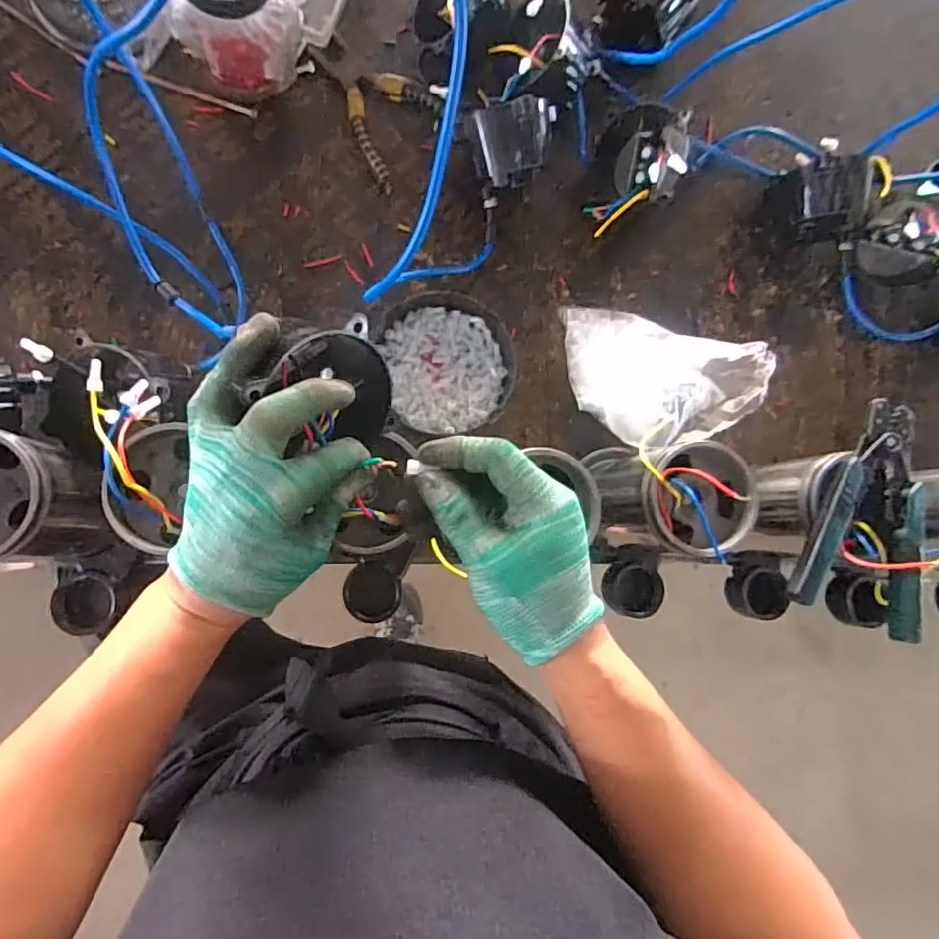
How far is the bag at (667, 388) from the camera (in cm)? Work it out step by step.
Edge pixels: (560, 319), (776, 366)
Actual size ≈ 22.5 cm
Size in pixels = √((776 − 560)² + (366 − 319)²) = 221 px
Focal length ≈ 570 px
Distance = focal length × actual size ÷ size in pixels = 570 × 22.5 ÷ 221 = 58.0 cm
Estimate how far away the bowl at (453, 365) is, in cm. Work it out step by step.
Edge pixels: (442, 291), (442, 436)
Actual size ≈ 15.0 cm
Size in pixels = 436 − 291 = 145 px
Distance = focal length × actual size ÷ size in pixels = 570 × 15.0 ÷ 145 = 59.0 cm
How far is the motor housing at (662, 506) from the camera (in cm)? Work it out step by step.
Edge pixels: (600, 500), (759, 500)
Actual size ≈ 14.3 cm
Size in pixels = 759 − 600 = 159 px
Distance = focal length × actual size ÷ size in pixels = 570 × 14.3 ÷ 159 = 51.3 cm
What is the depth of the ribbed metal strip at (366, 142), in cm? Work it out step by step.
Edge pixels: (349, 85), (385, 195)
Actual size ≈ 12.5 cm
Size in pixels = √((385 − 349)² + (195 − 85)²) = 116 px
Distance = focal length × actual size ÷ size in pixels = 570 × 12.5 ÷ 116 = 61.4 cm
